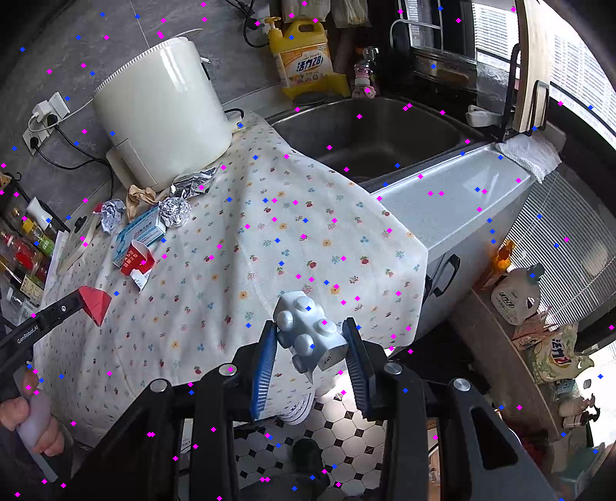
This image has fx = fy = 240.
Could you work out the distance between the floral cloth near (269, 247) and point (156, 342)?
15.7cm.
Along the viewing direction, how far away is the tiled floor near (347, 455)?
76.6cm.
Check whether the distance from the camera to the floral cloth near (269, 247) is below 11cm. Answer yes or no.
No.
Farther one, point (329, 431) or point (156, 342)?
Point (329, 431).
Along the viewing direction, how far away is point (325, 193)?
24.8cm.
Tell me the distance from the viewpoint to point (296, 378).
23.5cm.
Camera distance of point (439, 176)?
25.0cm.
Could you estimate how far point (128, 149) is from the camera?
27.6cm.
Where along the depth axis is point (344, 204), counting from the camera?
23.5cm.
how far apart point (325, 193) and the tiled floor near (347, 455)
105.0cm.
